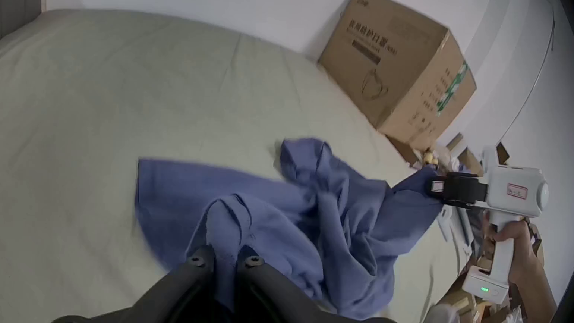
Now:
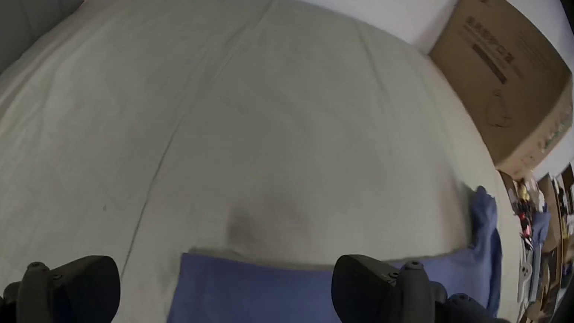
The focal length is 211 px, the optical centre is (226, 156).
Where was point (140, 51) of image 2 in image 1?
[76, 44]
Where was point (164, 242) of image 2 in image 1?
[69, 110]
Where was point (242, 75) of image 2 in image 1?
[131, 55]
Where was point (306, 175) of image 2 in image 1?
[150, 91]
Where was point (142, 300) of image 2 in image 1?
[50, 132]
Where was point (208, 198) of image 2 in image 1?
[95, 96]
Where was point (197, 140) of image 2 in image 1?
[97, 77]
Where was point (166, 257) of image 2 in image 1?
[68, 115]
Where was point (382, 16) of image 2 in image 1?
[269, 30]
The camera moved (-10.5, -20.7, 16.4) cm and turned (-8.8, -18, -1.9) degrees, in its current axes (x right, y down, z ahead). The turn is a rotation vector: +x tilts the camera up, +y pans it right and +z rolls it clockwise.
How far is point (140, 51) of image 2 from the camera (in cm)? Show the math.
Same point in image 1: (76, 44)
Lens distortion: too large to triangulate
Depth ≈ 31.7 cm
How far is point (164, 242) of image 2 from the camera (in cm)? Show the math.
Same point in image 1: (69, 110)
Lens distortion: too large to triangulate
Depth ≈ 17.0 cm
